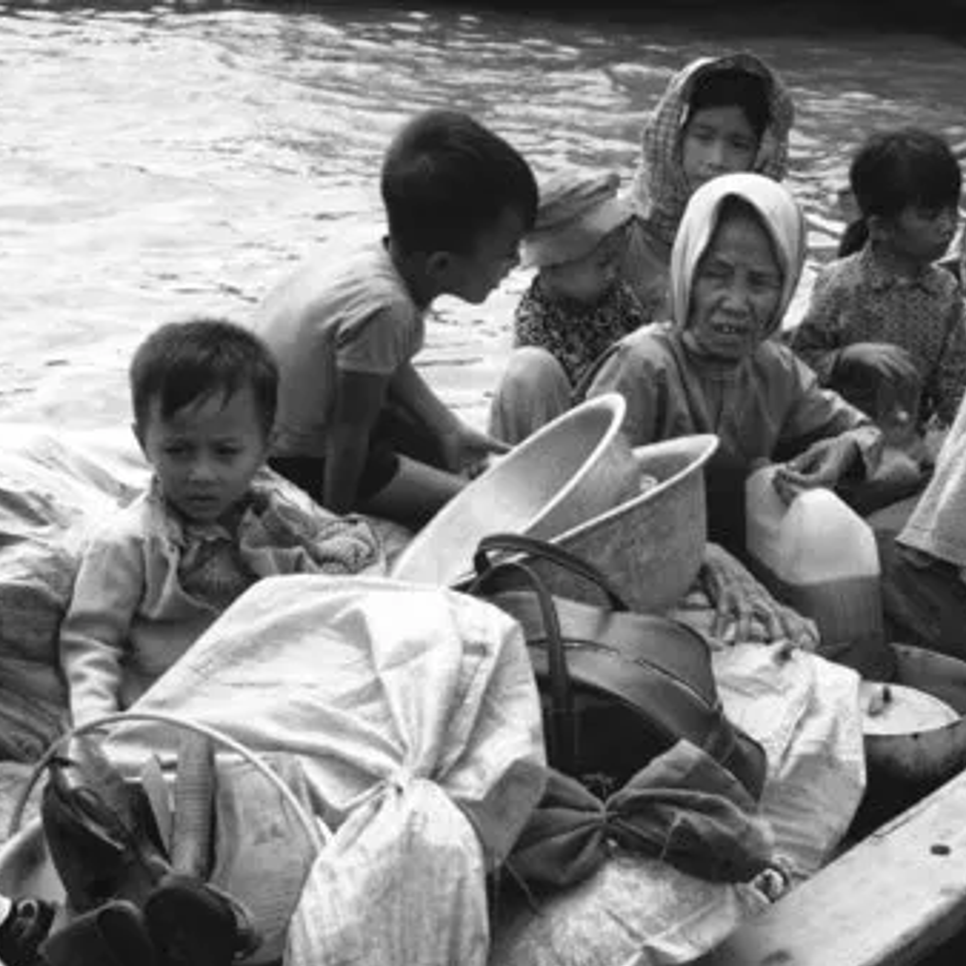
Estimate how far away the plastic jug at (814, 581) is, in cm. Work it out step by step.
Edges: (744, 489), (889, 664)
Physical size ≈ 44.3 cm
Size in pixels = √((889 - 744)² + (664 - 489)²) = 227 px
Focal length ≈ 1850 px
Distance from the camera = focal length × physical size / size in pixels = 1850 × 44.3 / 227 = 361.0 cm
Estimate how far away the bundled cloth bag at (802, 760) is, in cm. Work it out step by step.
Edges: (735, 645), (813, 873)
Physical size ≈ 39.2 cm
Size in pixels = √((813 - 735)² + (873 - 645)²) = 241 px
Distance from the camera = focal length × physical size / size in pixels = 1850 × 39.2 / 241 = 300.9 cm
